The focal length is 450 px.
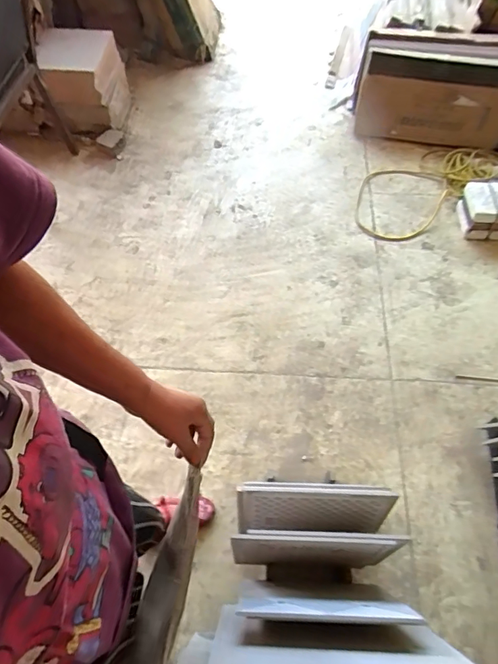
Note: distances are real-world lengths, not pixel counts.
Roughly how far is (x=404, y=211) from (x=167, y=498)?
56.25 inches

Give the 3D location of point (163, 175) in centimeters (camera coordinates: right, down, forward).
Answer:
(-40.9, -74.6, 218.3)

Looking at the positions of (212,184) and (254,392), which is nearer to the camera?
(254,392)

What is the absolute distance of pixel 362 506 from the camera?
90.1 centimetres

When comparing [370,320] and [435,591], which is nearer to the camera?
[435,591]

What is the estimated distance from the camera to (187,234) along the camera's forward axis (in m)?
1.943

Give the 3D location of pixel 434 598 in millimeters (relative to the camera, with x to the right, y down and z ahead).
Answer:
(480, 692, 1157)

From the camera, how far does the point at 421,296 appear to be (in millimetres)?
1652

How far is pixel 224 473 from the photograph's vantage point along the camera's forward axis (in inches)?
52.90

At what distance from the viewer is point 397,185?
6.475ft

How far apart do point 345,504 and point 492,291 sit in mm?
1121

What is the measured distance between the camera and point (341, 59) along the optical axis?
2.500 meters

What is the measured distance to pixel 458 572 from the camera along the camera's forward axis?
1185 mm

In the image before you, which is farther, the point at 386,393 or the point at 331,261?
the point at 331,261

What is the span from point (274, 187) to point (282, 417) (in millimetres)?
1100

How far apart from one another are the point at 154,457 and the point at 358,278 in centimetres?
98.0

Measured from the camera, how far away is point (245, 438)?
139.8cm

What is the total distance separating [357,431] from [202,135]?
1.766 metres

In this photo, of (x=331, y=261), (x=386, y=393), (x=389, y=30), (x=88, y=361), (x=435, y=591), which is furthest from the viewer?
(x=389, y=30)

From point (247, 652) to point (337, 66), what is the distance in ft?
8.891

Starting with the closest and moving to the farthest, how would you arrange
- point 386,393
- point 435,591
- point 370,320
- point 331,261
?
point 435,591
point 386,393
point 370,320
point 331,261

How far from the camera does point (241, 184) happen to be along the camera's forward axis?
2104 millimetres

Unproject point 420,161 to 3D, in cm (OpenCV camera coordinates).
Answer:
(74.1, -73.6, 200.1)
